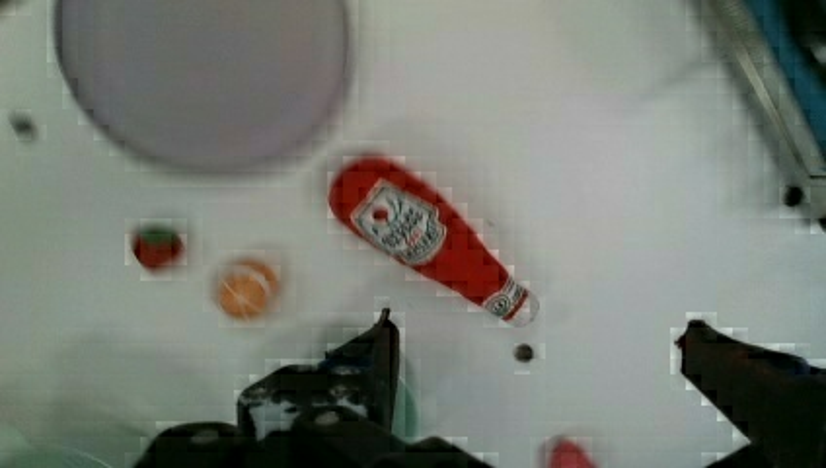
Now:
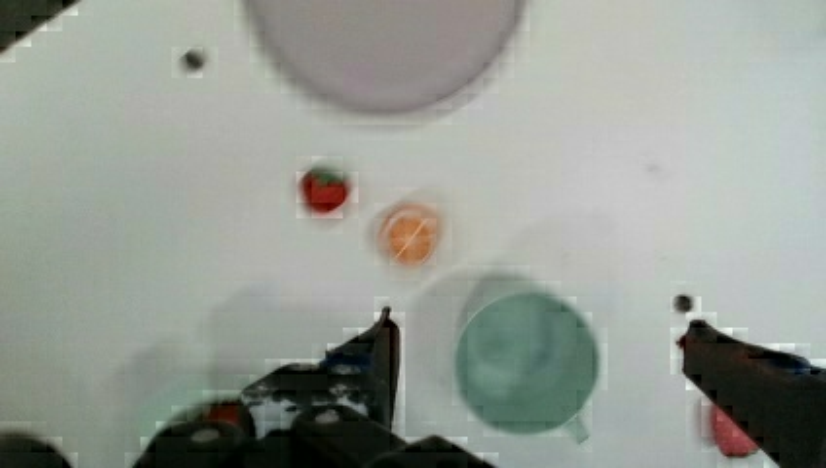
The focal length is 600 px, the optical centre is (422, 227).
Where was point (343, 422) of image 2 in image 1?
on the gripper
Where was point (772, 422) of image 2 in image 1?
on the gripper
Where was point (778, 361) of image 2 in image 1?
on the gripper
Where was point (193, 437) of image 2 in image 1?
on the gripper
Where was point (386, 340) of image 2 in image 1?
on the gripper
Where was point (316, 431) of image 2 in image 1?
on the gripper
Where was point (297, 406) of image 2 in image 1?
on the gripper
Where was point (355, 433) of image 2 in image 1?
on the gripper
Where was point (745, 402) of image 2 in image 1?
on the gripper
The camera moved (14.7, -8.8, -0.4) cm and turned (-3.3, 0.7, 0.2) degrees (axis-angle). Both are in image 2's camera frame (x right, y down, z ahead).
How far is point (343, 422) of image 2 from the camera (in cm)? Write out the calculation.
In image 1: it moves with the camera, so can't triangulate
Estimated depth ≈ 9.9 cm
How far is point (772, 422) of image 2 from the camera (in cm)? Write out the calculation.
In image 1: it moves with the camera, so can't triangulate
Estimated depth ≈ 13.2 cm
